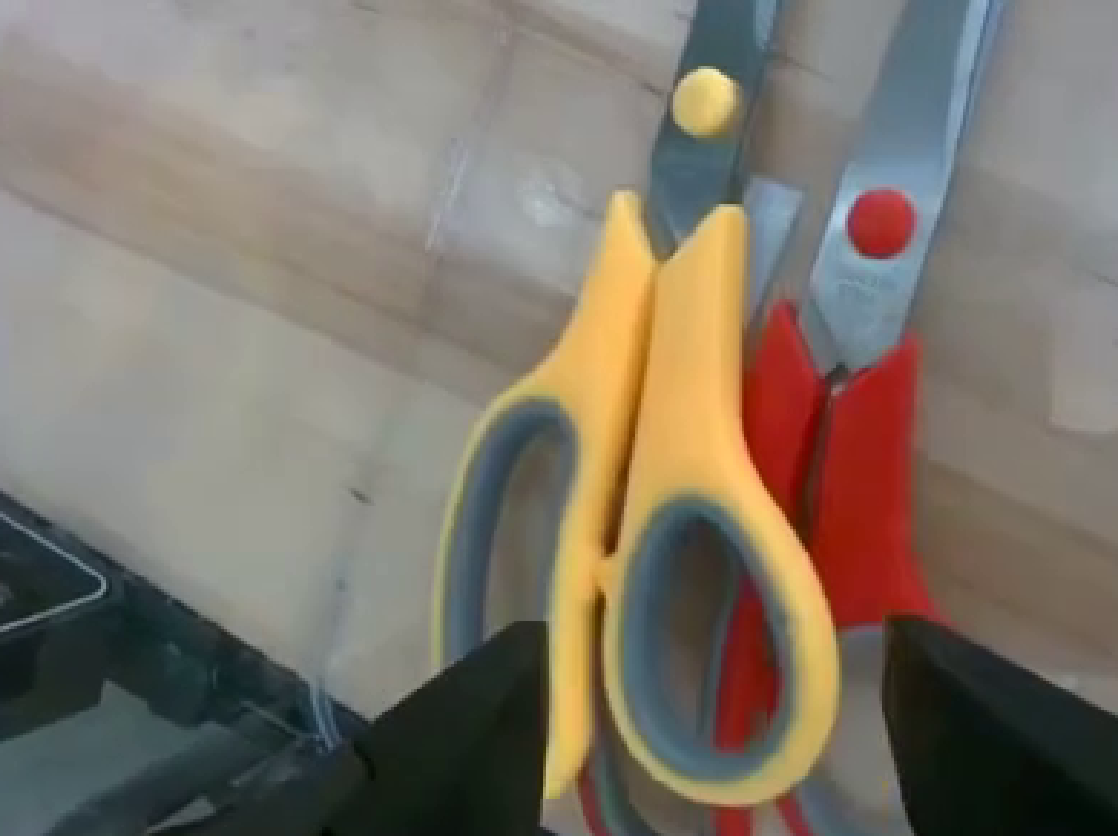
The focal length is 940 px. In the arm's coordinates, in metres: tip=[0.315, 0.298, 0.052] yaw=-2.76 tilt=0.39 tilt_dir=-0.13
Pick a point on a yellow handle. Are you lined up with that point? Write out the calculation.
Yellow handle: at (694, 475)
Where the gripper would land: (779, 616)
Error right in the picture ≈ -0.015 m
Error up in the picture ≈ 0.019 m
Picture right, in the arm's axes = (cos(yaw), sin(yaw)) = (cos(-2.76), sin(-2.76)) = (-0.928, -0.372)
Picture up, in the arm's axes = (-sin(yaw), cos(yaw)) = (0.372, -0.928)
Move = error right × picture right + error up × picture up = -0.015 × (-0.928, -0.372) + 0.019 × (0.372, -0.928) = (0.021, -0.012) m
Target = tip + move = (0.315, 0.298) + (0.021, -0.012) = (0.336, 0.286) m
Length of the move = √(0.021² + (-0.012)²) = 0.024 m
Lined up (within 0.02 m)? 0.024 ≥ 0.02, so no
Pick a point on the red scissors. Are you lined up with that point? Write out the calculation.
Red scissors: at (829, 389)
Where the gripper would land: (779, 616)
Error right in the picture ≈ 0.002 m
Error up in the picture ≈ 0.032 m
Picture right, in the arm's axes = (cos(yaw), sin(yaw)) = (cos(-2.76), sin(-2.76)) = (-0.928, -0.372)
Picture up, in the arm's axes = (-sin(yaw), cos(yaw)) = (0.372, -0.928)
Move = error right × picture right + error up × picture up = 0.002 × (-0.928, -0.372) + 0.032 × (0.372, -0.928) = (0.010, -0.030) m
Target = tip + move = (0.315, 0.298) + (0.010, -0.030) = (0.325, 0.268) m
Length of the move = √(0.010² + (-0.030)²) = 0.032 m
Lined up (within 0.02 m)? 0.032 ≥ 0.02, so no
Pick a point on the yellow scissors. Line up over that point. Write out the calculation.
Yellow scissors: at (630, 389)
Where the gripper would land: (779, 616)
Error right in the picture ≈ -0.028 m
Error up in the picture ≈ 0.030 m
Picture right, in the arm's axes = (cos(yaw), sin(yaw)) = (cos(-2.76), sin(-2.76)) = (-0.928, -0.372)
Picture up, in the arm's axes = (-sin(yaw), cos(yaw)) = (0.372, -0.928)
Move = error right × picture right + error up × picture up = -0.028 × (-0.928, -0.372) + 0.030 × (0.372, -0.928) = (0.037, -0.017) m
Target = tip + move = (0.315, 0.298) + (0.037, -0.017) = (0.352, 0.281) m
Length of the move = √(0.037² + (-0.017)²) = 0.041 m
Lined up before the move (within 0.02 m)? 0.041 ≥ 0.02, so no
